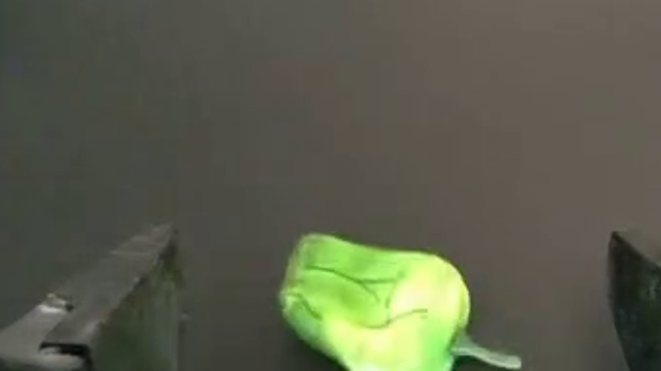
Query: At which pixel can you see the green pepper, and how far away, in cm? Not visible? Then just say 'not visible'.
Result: (376,319), 12.0 cm
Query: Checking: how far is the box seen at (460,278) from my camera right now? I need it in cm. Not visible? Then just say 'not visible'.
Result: not visible
